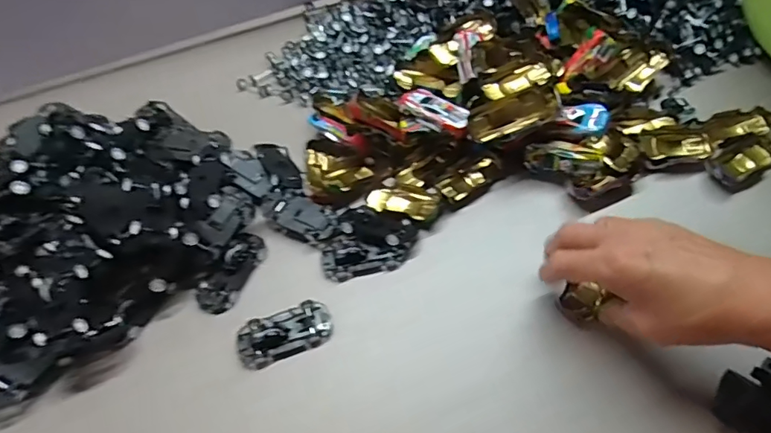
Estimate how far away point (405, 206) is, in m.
0.411
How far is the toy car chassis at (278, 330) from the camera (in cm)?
35.5
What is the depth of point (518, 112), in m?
0.403
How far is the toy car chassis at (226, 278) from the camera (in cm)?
38.4
